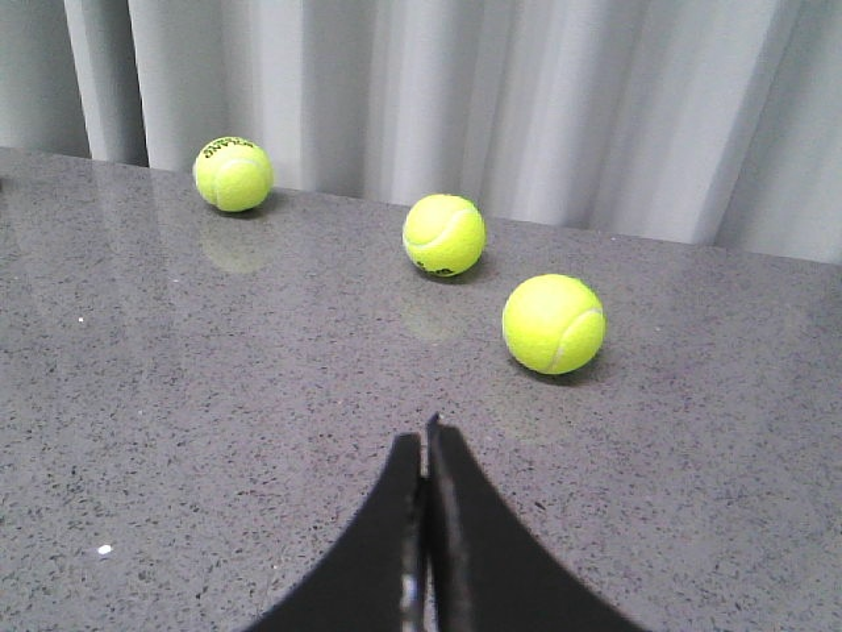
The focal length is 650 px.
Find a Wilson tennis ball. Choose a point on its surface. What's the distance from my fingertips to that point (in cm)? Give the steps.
Where the fingertips would meet: pixel (433, 478), depth ~ 11.7 cm
Wilson tennis ball: pixel (442, 227), depth ~ 50.4 cm
Forward = object depth - fingertip depth = 50.4 - 11.7 = 38.7 cm
Right of the fingertips ~ 1.7 cm
Down from the fingertips ~ -8.9 cm
Distance = sqrt(forward**2 + right**2 + down**2) = sqrt(38.7**2 + 1.7**2 + (-8.9)**2) = 39.7 cm
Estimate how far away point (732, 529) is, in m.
0.342
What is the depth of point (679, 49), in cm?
57.8
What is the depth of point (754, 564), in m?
0.325
